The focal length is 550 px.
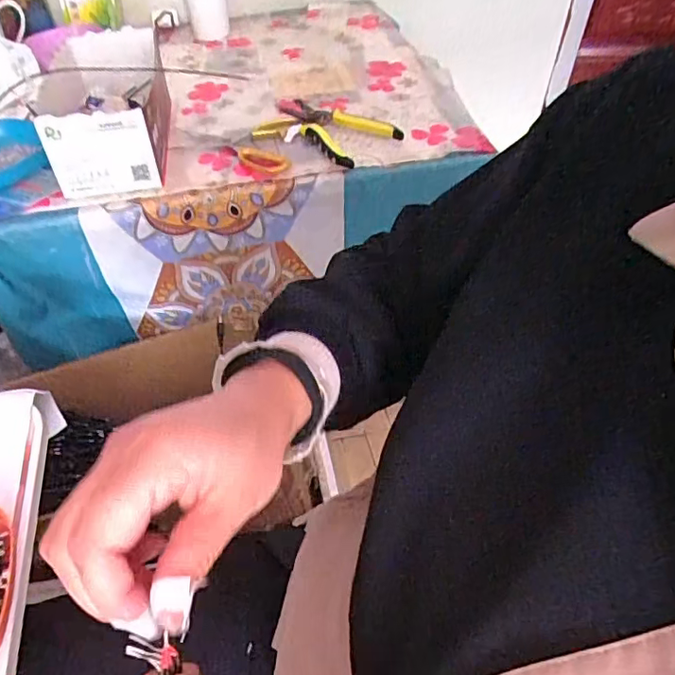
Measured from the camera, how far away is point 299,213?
701 millimetres

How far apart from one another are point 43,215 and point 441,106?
0.539 metres

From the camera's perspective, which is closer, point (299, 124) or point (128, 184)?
point (128, 184)

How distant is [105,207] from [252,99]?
29.9 cm

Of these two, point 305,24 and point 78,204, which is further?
point 305,24

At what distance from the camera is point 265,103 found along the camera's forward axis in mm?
803

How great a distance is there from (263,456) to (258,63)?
2.784 feet

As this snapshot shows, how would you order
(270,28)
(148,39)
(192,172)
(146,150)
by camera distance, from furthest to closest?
1. (270,28)
2. (148,39)
3. (192,172)
4. (146,150)

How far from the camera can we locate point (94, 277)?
701 mm

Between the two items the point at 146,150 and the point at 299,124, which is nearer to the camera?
the point at 146,150

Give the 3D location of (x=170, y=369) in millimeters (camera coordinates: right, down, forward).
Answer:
(-261, 50, 825)

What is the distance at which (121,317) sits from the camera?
772 millimetres

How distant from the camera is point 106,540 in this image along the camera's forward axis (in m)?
0.184

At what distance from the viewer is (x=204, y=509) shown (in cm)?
21.8

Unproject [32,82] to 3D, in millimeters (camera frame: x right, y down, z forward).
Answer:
(-425, -351, 758)

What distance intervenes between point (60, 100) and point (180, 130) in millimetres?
150

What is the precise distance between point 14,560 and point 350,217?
20.95 inches

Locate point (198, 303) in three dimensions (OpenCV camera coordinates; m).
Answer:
(-0.201, -0.046, 0.767)

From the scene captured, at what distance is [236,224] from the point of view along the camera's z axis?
69.2 cm

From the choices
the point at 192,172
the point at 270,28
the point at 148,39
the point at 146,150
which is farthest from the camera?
the point at 270,28

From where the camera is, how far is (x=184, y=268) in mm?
720

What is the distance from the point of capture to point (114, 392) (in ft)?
2.662

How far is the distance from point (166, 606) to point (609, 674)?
0.155 m
